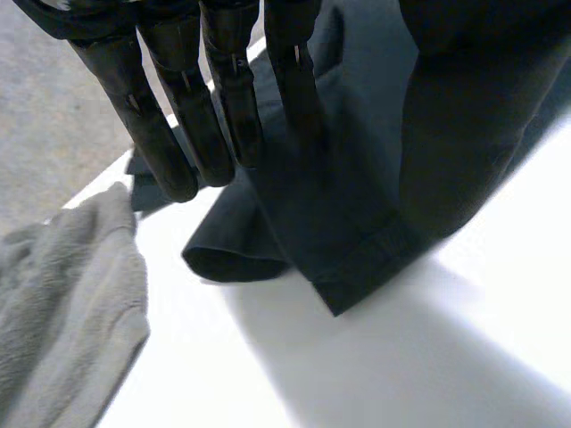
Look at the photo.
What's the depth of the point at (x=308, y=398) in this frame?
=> 141 millimetres
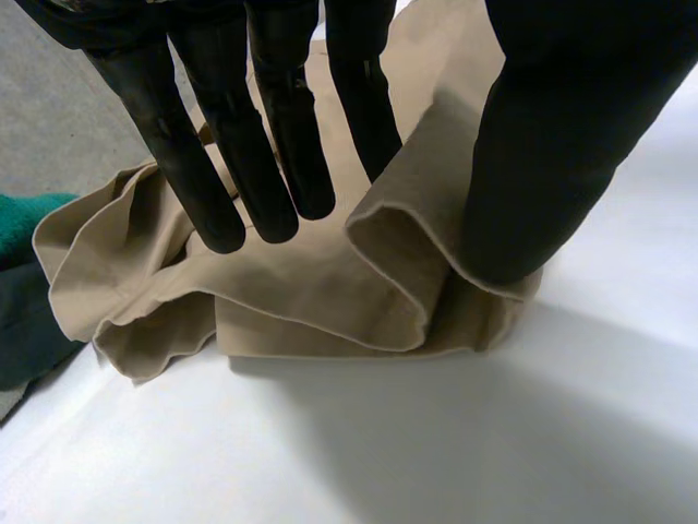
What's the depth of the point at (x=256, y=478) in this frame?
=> 145 millimetres
